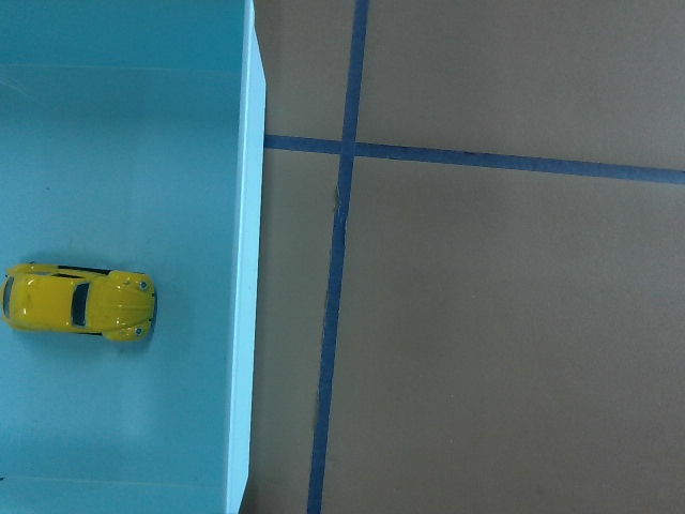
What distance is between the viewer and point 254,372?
1.192ft

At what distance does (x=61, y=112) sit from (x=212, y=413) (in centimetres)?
25.0

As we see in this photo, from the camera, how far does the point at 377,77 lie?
371 millimetres

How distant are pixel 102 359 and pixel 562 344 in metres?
0.338

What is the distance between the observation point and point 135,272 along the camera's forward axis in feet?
1.197

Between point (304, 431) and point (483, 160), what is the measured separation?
239mm

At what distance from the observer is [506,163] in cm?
36.8

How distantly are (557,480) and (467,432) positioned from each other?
0.074 metres

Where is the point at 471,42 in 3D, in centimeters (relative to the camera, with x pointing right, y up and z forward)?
(9.6, 16.0, 37.2)

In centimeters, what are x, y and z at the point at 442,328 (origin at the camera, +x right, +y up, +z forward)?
(7.3, -5.4, 36.4)

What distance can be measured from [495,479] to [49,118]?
42.3cm

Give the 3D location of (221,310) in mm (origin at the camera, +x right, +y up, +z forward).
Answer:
(-90, -40, 363)

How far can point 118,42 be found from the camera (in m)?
0.338

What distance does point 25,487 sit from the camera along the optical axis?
1.144 feet

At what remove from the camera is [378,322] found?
365 millimetres

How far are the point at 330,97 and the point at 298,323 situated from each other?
17.0 cm

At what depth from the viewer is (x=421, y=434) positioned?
1.186 feet

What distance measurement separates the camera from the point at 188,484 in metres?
0.358
